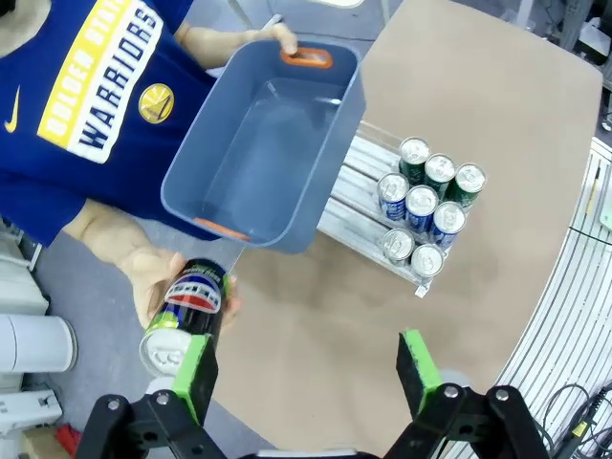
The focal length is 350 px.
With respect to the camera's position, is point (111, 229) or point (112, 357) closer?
point (111, 229)

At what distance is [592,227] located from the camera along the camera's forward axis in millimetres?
660

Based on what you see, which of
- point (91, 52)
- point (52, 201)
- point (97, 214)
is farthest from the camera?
point (97, 214)

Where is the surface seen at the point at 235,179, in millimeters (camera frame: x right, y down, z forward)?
(-117, -88, 553)

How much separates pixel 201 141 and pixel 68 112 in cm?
22.2

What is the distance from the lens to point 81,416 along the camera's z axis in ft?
5.870

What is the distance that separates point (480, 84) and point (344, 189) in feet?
1.358

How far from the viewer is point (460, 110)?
0.682 metres

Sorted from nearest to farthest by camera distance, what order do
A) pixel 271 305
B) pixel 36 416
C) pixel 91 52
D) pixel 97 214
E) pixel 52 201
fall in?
pixel 91 52 → pixel 52 201 → pixel 97 214 → pixel 271 305 → pixel 36 416

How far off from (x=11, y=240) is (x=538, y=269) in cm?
345.1

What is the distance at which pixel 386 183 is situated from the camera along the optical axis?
553 millimetres

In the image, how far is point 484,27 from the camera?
706 mm

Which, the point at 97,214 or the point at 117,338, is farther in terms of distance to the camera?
the point at 117,338

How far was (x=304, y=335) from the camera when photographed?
0.679 m

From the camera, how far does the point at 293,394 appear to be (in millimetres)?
660

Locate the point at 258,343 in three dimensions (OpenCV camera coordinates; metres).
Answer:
(-0.103, 0.234, 0.700)

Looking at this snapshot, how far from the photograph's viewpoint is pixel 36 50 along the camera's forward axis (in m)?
0.319

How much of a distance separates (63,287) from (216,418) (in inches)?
58.33

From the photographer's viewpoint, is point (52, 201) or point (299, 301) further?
point (299, 301)

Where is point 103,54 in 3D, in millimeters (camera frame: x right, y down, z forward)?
(-311, -273, 412)

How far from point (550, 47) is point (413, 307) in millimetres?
768

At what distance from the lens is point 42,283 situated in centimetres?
211.9

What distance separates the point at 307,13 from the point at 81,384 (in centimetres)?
290.3
